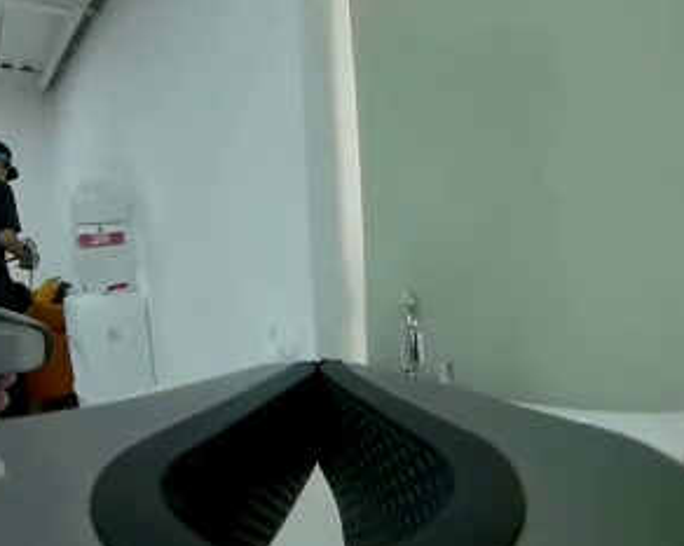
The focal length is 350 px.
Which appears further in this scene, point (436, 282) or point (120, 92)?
point (120, 92)

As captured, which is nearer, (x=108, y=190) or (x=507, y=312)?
(x=507, y=312)

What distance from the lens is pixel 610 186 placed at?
0.526 metres

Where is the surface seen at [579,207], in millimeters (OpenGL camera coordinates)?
(428, 101, -565)

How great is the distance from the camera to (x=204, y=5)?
3.014 ft

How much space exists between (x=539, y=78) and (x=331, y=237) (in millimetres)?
553

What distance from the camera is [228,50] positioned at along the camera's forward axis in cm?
86.1

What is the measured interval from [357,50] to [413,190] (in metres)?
0.400

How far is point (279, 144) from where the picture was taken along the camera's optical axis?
30.72 inches

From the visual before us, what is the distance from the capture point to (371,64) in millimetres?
764

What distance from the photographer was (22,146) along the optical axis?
2819 millimetres

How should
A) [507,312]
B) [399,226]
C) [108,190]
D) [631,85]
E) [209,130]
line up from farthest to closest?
[108,190] > [209,130] > [399,226] > [507,312] > [631,85]

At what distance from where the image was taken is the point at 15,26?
6.114 ft

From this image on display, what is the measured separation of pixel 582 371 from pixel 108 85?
91.64 inches

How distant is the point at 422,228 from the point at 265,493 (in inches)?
28.31

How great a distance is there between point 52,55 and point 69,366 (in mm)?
2818

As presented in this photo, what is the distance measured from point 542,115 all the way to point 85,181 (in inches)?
63.85

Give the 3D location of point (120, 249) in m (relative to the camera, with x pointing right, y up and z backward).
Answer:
(-0.928, 0.067, -1.344)

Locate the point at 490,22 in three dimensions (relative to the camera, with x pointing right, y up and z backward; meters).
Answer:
(0.314, 0.495, -0.575)

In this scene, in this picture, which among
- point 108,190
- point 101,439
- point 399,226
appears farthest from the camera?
point 108,190

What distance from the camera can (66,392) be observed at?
1747 millimetres

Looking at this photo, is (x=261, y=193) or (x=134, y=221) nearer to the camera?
(x=261, y=193)

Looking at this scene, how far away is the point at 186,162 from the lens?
1070 mm
